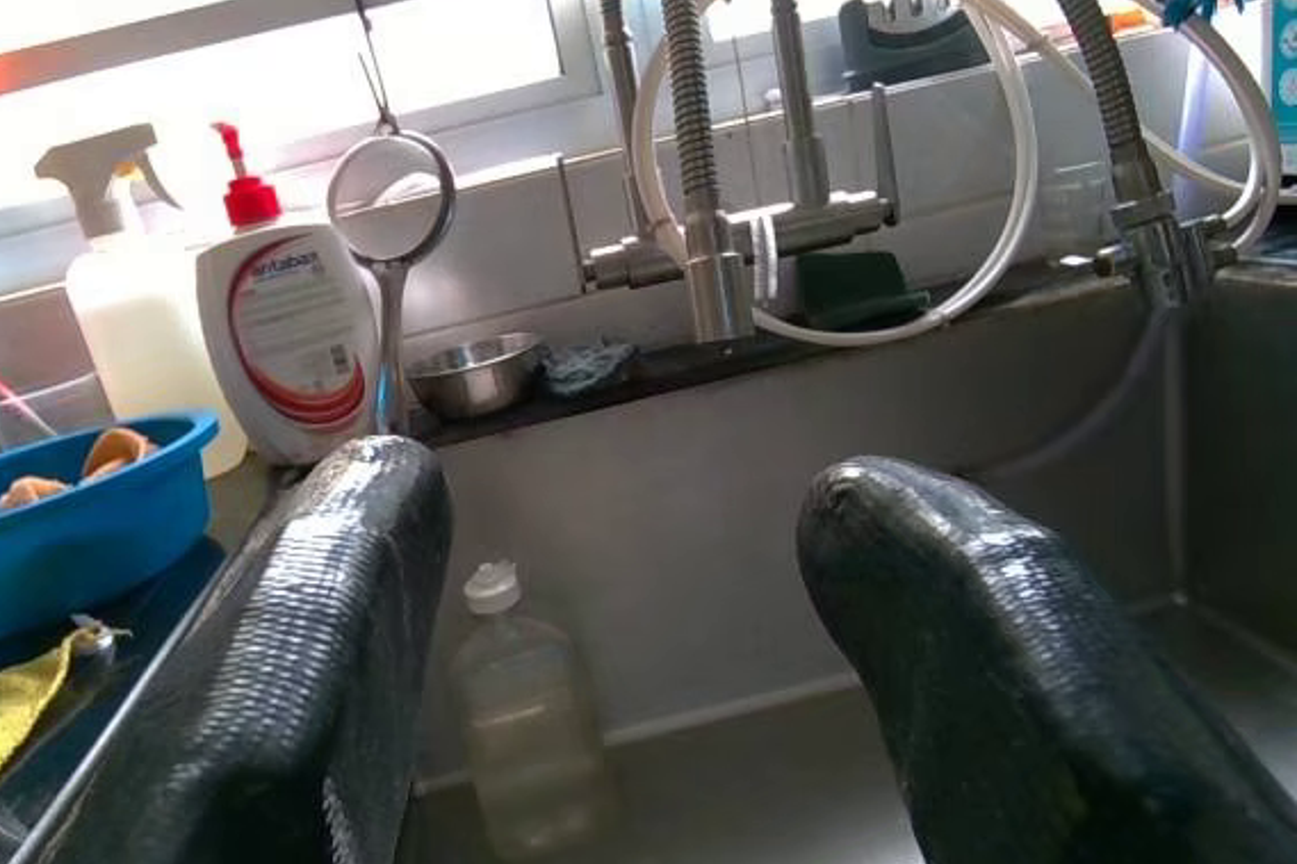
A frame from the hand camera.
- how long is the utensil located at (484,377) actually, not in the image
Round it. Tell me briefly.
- Estimated 8 cm.
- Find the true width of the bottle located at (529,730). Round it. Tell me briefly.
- Around 8 cm, I'd say.
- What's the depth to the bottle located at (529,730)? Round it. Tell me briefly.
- Estimated at 50 cm.
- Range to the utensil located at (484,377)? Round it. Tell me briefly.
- Around 52 cm.
